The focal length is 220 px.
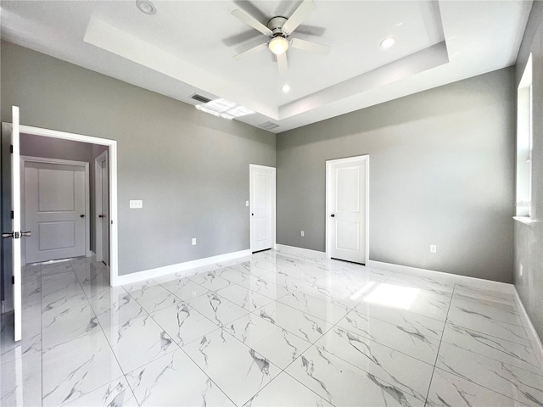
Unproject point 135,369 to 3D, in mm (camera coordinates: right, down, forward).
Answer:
(-1021, 1244, 1620)

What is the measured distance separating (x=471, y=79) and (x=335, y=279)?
11.5 ft

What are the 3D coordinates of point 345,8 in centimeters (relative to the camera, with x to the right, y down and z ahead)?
(77, -201, 223)

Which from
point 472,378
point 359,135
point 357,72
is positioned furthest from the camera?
point 359,135

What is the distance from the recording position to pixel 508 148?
2.84 meters

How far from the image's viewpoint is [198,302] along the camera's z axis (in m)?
2.69

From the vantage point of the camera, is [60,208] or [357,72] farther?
[60,208]

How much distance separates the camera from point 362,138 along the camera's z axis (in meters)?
4.14

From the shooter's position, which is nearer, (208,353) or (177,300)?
(208,353)

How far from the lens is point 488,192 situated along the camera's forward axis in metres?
2.97

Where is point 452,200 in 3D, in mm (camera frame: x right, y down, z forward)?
(2709, -44, 3230)

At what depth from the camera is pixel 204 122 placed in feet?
13.9

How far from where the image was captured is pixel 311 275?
370cm

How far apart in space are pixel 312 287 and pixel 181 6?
3708 mm

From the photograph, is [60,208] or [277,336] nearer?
[277,336]

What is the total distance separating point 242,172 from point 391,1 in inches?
141

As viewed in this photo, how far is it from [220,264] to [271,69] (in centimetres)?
357

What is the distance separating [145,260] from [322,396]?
319 cm

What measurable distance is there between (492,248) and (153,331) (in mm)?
4313

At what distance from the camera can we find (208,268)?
406 cm

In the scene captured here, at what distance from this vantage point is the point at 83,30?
235 cm

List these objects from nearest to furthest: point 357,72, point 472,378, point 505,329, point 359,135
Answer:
point 472,378
point 505,329
point 357,72
point 359,135

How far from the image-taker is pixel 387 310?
8.13 ft
